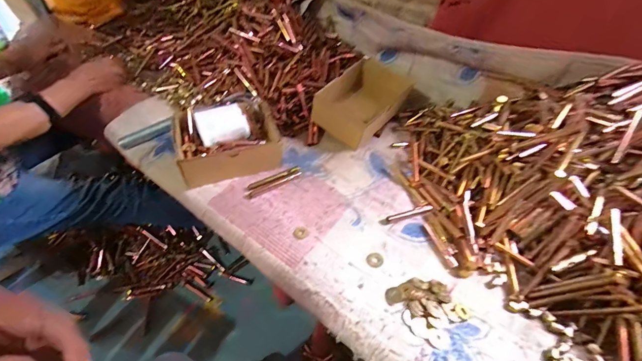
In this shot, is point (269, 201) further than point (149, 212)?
No

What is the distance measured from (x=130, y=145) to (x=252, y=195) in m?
0.303

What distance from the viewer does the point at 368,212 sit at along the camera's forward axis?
0.563m

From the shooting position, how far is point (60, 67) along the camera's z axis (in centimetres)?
80.9

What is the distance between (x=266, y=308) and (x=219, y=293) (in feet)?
0.507

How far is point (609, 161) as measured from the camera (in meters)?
0.510

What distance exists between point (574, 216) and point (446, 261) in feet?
0.643

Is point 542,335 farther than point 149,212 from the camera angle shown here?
No

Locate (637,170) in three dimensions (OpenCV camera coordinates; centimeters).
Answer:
(47.9, -1.5, 49.6)

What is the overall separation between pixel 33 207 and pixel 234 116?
537 millimetres

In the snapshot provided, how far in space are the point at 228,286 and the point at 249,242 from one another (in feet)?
1.719

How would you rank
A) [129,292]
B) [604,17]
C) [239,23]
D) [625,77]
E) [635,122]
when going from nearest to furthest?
[635,122], [625,77], [604,17], [239,23], [129,292]

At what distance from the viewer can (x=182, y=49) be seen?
85.3 centimetres

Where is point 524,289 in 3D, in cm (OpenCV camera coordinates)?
(29.1, 15.6, 46.2)

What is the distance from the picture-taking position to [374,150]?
2.212 ft

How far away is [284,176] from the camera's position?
595 mm

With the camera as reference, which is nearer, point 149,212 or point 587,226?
point 587,226

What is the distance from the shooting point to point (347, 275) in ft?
1.553

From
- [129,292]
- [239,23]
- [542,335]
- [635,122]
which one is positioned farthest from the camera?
[129,292]

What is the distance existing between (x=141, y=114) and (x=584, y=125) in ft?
2.827

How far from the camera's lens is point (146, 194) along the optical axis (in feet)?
2.968

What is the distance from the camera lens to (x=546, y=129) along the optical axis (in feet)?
1.787

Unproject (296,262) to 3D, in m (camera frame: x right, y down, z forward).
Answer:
(-0.038, 0.127, 0.479)
